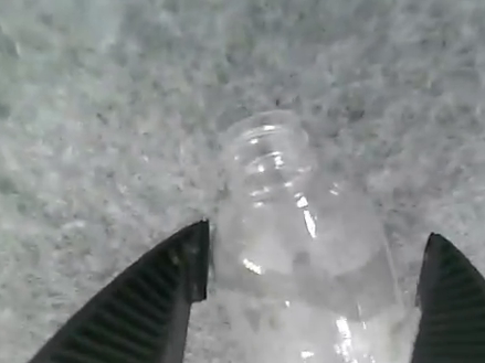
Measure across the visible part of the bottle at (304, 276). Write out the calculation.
Physical size ~ 4.9 cm
Endpoints: (223, 305), (387, 247)
Size in the image = sqrt((387 - 223)**2 + (305 - 247)**2) = 174 px
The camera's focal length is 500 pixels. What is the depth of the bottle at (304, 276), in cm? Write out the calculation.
Depth = focal length * physical size / size in the image = 500 * 4.9 / 174 = 14.1 cm
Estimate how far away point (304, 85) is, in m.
0.124
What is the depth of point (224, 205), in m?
0.133
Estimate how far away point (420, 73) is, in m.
0.122
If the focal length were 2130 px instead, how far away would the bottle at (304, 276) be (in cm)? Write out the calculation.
Depth = focal length * physical size / size in the image = 2130 * 4.9 / 174 = 60.0 cm
